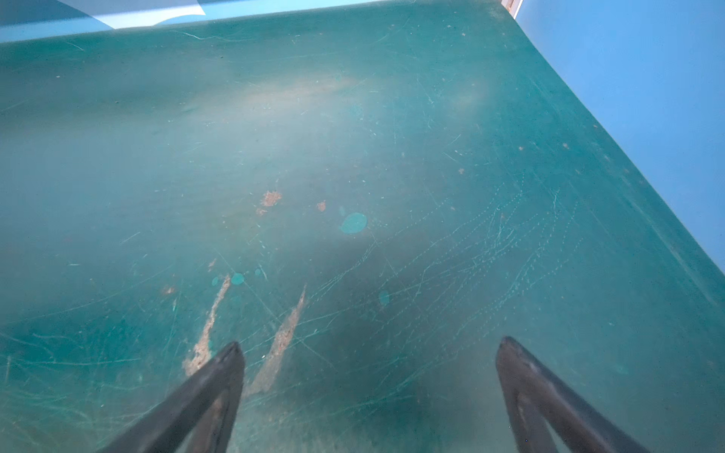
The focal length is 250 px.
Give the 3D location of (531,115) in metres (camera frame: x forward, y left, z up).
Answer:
(0.241, -0.157, 0.081)

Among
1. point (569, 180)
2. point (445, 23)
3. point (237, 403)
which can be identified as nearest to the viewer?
point (237, 403)

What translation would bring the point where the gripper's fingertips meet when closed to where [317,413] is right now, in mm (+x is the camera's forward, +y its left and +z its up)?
(44, 24, -54)

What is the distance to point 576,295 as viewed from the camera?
0.537 ft

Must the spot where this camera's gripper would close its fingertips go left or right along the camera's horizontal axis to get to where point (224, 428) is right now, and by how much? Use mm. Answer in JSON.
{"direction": "left", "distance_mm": 45}

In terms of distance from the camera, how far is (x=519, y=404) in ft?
0.274

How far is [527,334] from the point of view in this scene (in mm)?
154

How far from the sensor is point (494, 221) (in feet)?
0.622

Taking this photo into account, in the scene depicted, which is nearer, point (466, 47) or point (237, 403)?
point (237, 403)

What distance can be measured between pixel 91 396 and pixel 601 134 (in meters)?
0.407

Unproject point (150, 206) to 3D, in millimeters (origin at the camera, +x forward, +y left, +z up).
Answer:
(203, 171, 0)

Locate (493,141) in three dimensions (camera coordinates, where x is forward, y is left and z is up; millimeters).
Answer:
(227, -114, 55)

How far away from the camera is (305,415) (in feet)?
0.452

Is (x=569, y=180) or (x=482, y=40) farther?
(x=482, y=40)

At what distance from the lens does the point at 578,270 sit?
6.74 inches

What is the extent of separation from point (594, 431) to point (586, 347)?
12.4 centimetres

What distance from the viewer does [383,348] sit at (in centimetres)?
15.2

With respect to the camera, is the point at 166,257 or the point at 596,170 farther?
the point at 596,170

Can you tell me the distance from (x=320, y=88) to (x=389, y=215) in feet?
0.512

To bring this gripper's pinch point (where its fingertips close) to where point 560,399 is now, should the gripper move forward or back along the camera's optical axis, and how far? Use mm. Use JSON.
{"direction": "back", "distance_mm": 28}

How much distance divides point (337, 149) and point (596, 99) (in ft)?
0.915

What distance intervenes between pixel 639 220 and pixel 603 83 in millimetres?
155

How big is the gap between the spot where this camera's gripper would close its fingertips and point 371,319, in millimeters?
67

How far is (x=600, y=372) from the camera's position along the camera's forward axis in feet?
0.473

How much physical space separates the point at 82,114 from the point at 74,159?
0.191 ft

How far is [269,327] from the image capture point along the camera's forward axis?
159 mm

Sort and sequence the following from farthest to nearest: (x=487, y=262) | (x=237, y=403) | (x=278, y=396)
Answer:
(x=487, y=262) → (x=278, y=396) → (x=237, y=403)
